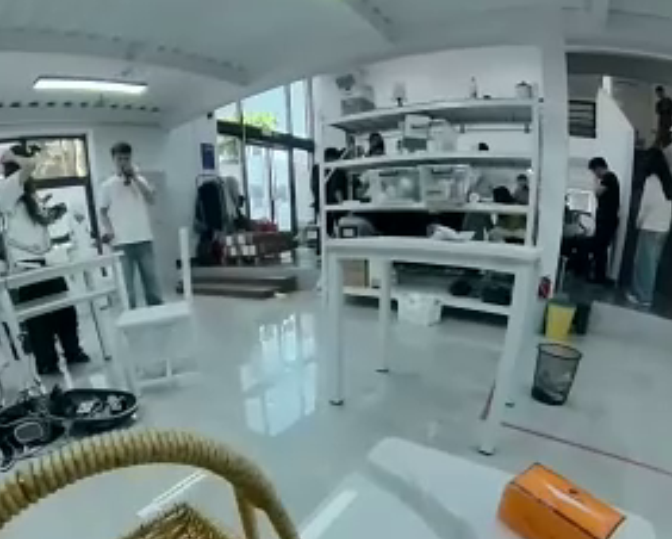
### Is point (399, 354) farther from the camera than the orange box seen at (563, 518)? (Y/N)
Y.

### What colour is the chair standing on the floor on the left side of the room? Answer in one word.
White

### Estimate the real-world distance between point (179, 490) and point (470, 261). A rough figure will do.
Approximately 1.3 metres.

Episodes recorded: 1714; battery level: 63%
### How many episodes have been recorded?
1714 episodes have been recorded.

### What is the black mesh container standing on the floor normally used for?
Holding rubbish

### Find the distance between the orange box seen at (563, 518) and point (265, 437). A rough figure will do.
Approximately 1.2 metres.

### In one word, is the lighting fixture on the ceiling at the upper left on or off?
On

